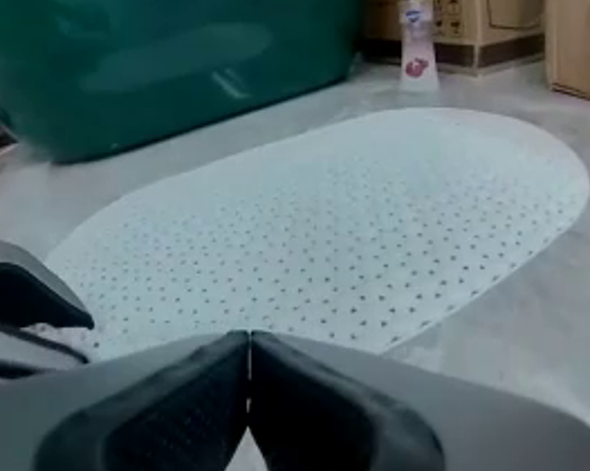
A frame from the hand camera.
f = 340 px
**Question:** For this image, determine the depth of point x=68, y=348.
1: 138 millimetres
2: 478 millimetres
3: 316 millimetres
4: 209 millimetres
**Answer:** 4

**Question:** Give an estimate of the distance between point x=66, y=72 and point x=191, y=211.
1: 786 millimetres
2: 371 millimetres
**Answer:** 2

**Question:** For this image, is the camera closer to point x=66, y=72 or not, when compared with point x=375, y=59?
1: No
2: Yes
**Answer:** 2

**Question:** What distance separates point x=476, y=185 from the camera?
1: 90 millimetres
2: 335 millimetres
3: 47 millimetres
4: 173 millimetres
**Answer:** 2

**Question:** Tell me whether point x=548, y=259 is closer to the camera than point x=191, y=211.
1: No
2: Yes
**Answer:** 2

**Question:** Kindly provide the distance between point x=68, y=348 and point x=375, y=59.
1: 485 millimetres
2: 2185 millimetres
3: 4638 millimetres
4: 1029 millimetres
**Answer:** 4

